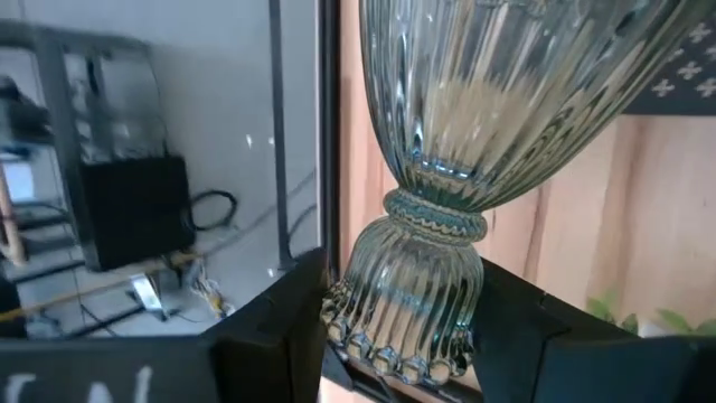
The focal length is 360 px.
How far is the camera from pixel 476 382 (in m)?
0.419

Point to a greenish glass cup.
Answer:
(470, 146)

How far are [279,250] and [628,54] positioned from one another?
1874mm

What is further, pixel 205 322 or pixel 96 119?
pixel 205 322

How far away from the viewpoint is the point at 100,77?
7.087ft

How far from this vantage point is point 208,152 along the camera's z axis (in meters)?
2.040

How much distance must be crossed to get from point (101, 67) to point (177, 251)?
120.5cm

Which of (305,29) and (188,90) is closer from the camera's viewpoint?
(305,29)

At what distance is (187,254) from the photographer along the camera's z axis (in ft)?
7.526

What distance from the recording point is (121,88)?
2371mm

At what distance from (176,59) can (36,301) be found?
1655mm

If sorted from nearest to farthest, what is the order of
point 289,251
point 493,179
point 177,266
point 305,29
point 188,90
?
point 493,179, point 305,29, point 289,251, point 188,90, point 177,266

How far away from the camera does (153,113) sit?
2276mm

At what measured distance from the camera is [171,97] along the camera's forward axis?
2143mm

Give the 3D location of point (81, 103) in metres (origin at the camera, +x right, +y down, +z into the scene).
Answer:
(-1.651, -0.597, 2.110)

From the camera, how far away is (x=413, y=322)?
0.080m

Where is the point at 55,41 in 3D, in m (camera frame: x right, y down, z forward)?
(-1.517, -0.808, 1.778)

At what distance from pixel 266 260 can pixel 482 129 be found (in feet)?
6.458
